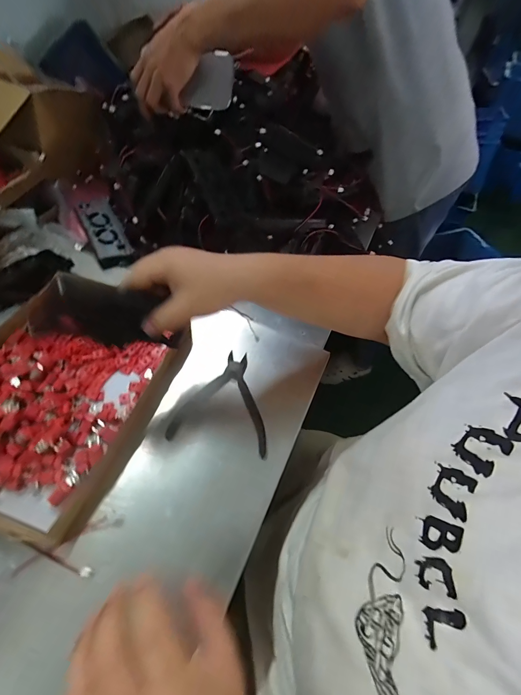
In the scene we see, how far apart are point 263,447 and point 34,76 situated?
818mm

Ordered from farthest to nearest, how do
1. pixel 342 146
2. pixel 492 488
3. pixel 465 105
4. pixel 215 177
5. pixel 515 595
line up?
pixel 342 146 → pixel 465 105 → pixel 215 177 → pixel 492 488 → pixel 515 595

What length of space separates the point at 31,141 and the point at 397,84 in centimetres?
67.1

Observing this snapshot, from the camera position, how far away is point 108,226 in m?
0.590

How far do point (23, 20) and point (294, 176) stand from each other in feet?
3.114

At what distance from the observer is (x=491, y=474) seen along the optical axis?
0.688 feet

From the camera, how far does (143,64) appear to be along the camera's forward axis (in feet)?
1.765

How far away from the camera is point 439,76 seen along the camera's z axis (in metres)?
0.528

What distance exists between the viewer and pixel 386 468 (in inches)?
12.12

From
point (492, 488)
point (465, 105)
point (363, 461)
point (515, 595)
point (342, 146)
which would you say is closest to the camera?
point (515, 595)

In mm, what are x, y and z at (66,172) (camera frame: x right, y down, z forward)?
(-389, -350, 644)

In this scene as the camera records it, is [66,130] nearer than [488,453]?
No

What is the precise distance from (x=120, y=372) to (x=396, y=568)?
1.217 ft

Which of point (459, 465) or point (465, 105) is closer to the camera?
point (459, 465)

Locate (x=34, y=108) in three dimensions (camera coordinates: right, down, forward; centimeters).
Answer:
(-39.1, -41.4, 55.5)

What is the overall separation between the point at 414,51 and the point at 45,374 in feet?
2.325

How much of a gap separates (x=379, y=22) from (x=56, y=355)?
785 mm

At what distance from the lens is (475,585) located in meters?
0.185

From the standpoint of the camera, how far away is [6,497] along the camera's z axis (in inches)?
13.56

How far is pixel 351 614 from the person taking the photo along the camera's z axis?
25.9cm

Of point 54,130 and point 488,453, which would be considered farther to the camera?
point 54,130

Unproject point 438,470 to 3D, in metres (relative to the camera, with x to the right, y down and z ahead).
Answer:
(0.136, 0.094, 0.245)

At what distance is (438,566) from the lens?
21.0cm
